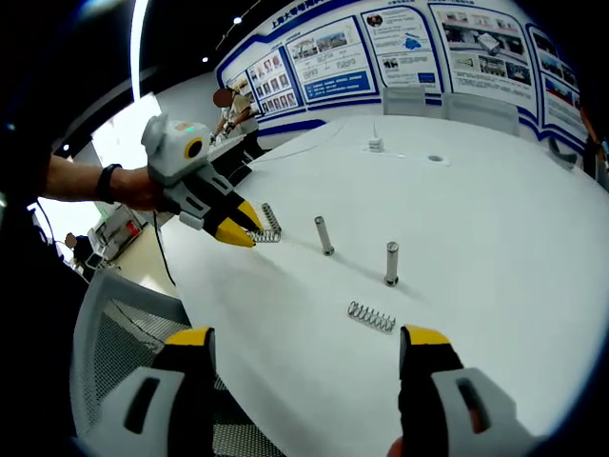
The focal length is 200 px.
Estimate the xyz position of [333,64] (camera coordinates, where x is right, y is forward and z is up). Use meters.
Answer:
(0.304, 1.759, 2.087)

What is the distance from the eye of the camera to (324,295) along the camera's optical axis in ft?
0.753

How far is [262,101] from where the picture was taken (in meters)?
3.013

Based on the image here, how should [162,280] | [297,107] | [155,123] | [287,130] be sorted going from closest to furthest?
1. [155,123]
2. [162,280]
3. [297,107]
4. [287,130]

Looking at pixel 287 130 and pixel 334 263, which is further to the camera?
pixel 287 130

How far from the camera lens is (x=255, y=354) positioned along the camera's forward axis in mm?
191

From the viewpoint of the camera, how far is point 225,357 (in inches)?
7.62

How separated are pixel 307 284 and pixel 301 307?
1.32 inches

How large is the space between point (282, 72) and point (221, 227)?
10.652ft

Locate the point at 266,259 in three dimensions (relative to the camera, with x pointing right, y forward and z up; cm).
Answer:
(-6.5, 30.6, -3.7)

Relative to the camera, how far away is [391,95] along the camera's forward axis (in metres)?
1.496

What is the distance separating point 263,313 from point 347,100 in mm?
2612

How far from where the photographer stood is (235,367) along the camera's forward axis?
18.1cm

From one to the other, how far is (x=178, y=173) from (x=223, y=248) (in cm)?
20.3

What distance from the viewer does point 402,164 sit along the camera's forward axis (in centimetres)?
42.0

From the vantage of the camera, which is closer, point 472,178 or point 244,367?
point 244,367

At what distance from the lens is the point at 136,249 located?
2.672 m
